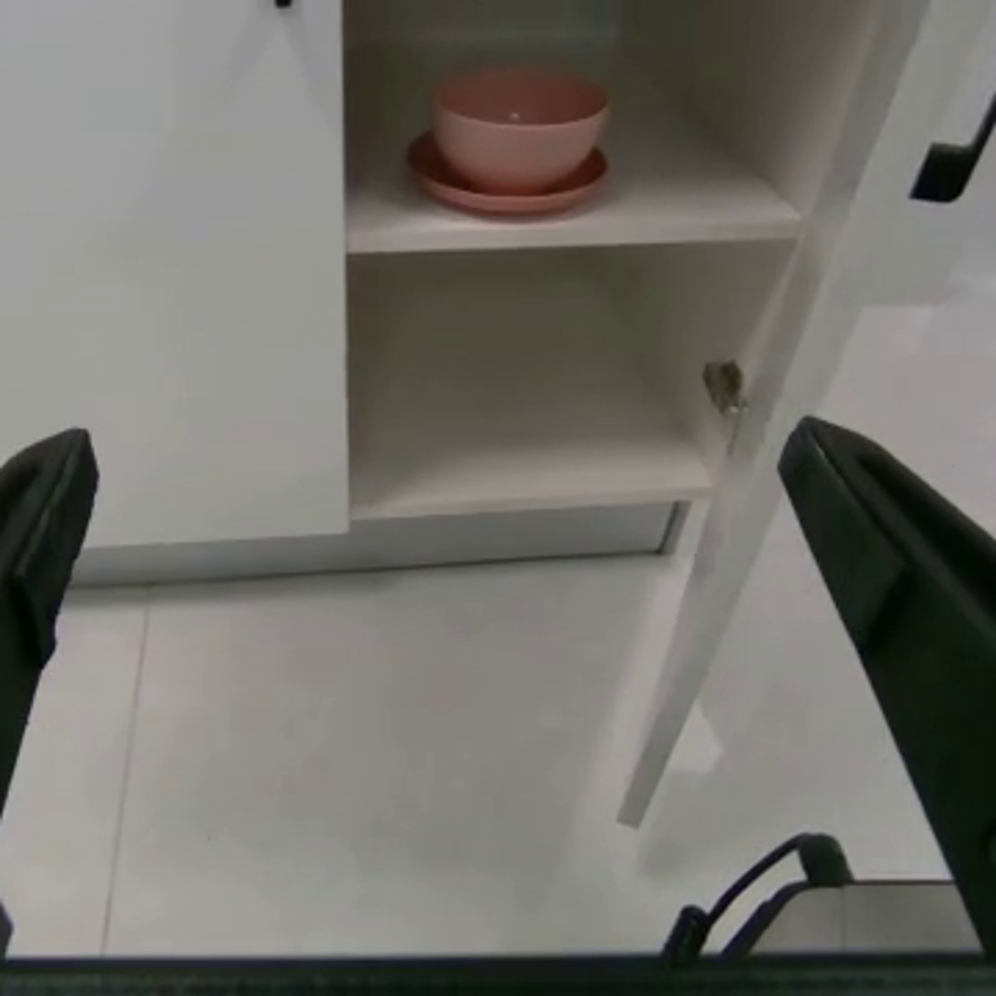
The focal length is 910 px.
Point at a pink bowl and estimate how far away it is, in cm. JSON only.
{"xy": [504, 95], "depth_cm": 76.6}
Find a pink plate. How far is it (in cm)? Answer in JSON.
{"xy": [449, 189], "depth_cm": 72.2}
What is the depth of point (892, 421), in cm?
124.5
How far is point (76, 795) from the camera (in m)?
0.784
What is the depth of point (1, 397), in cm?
73.9
